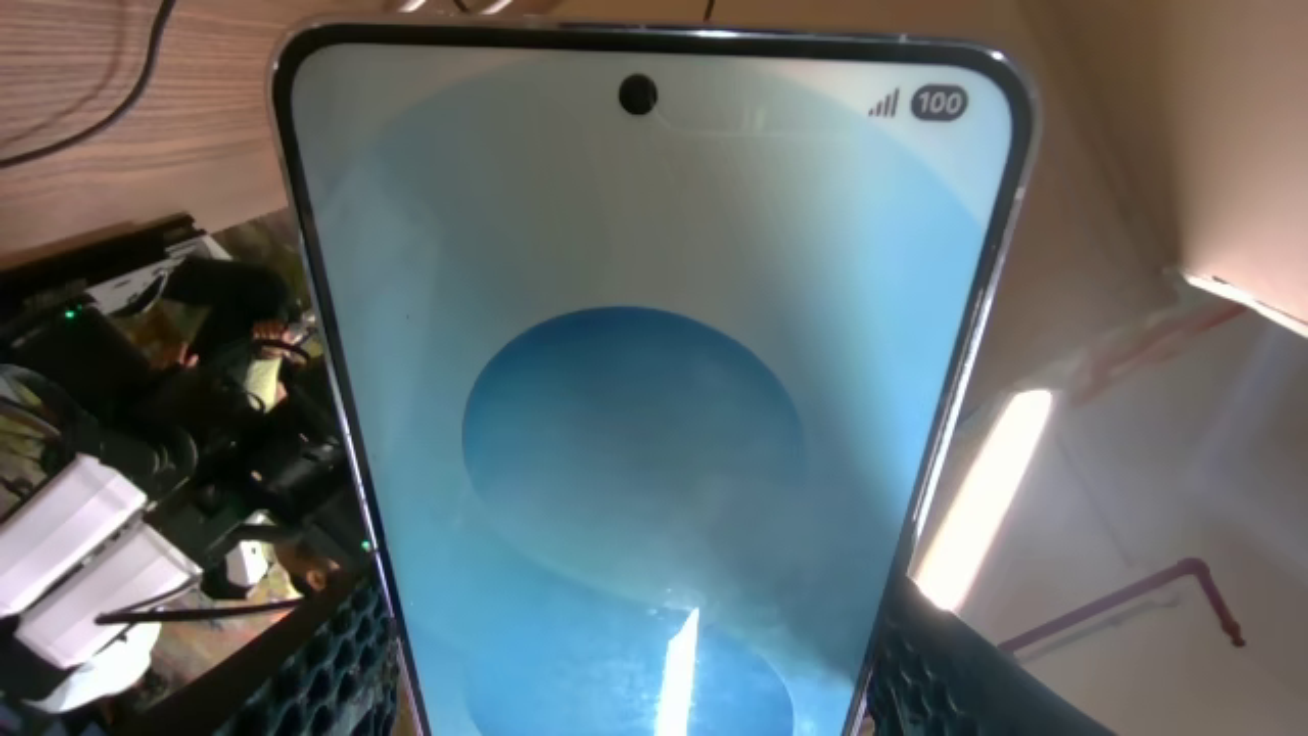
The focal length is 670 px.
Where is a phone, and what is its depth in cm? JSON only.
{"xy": [657, 225], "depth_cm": 6.6}
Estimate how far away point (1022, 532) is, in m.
2.470
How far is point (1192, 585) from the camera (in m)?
2.253
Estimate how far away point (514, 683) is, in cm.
9.7
